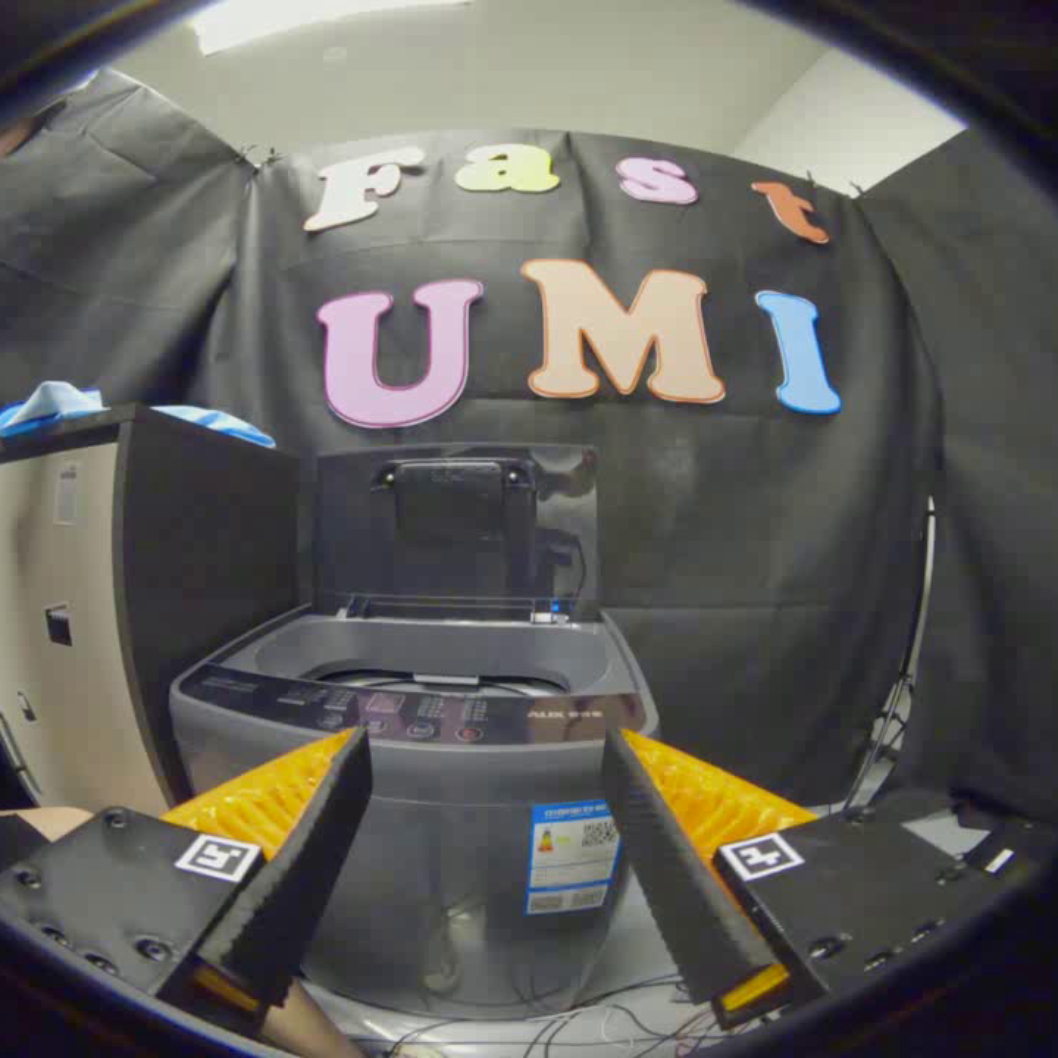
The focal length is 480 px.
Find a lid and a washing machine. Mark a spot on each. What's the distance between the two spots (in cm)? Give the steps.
Lid: pixel (459, 523), depth ≈ 54.9 cm
Washing machine: pixel (451, 648), depth ≈ 52.1 cm
Difference across the image ≈ 16.0 cm
Depth difference = 54.9 − 52.1 = 2.8 cm
Total distance = √(difference across the image² + depth difference²) = √(16.0² + 2.8²) = 16.2 cm
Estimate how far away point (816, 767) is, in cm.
71.5
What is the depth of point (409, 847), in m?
0.247
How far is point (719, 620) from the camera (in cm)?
71.3
